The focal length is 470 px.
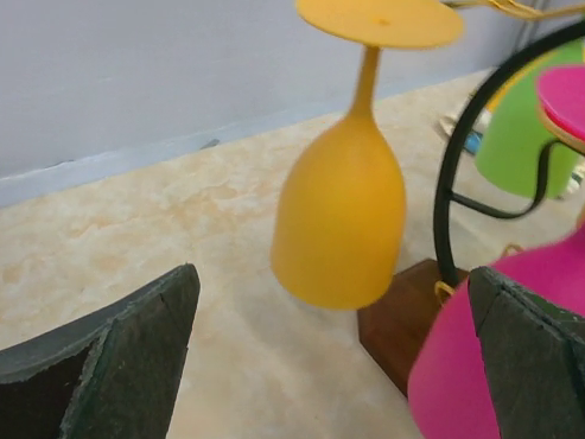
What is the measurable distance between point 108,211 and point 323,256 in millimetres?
277

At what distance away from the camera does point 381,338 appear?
36.6 centimetres

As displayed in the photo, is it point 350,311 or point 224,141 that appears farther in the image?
point 224,141

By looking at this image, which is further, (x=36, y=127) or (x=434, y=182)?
(x=434, y=182)

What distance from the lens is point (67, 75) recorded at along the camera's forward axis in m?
0.46

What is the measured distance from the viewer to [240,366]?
0.35 meters

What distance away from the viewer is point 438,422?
0.694ft

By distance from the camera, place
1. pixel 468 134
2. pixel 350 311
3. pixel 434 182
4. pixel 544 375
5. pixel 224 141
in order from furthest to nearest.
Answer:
1. pixel 224 141
2. pixel 434 182
3. pixel 350 311
4. pixel 468 134
5. pixel 544 375

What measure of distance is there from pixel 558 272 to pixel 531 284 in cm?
1.1

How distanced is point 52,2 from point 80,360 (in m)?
0.43

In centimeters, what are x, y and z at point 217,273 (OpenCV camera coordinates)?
(-6.5, 4.8, 41.8)

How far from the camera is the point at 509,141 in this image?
14.57 inches

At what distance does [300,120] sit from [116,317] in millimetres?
548

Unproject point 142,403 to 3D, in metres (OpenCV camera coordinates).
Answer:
(-0.035, 0.043, 0.111)

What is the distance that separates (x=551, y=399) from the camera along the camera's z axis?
0.09 metres

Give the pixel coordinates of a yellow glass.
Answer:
(343,212)

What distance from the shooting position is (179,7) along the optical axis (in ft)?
1.57

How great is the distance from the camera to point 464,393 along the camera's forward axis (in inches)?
7.55
